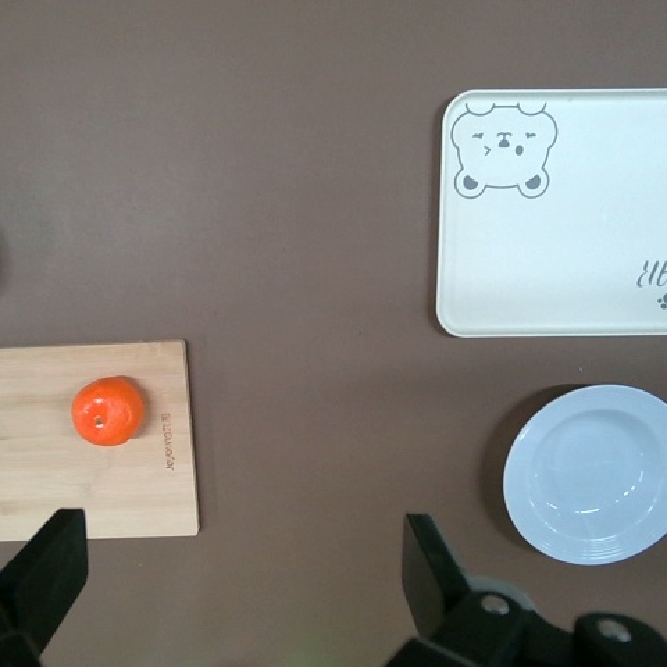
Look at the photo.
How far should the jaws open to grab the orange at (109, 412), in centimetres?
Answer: 7.7 cm
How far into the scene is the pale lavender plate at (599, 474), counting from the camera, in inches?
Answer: 25.3 in
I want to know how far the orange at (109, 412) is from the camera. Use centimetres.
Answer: 56.7 cm
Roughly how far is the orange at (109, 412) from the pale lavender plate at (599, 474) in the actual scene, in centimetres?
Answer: 57.6 cm
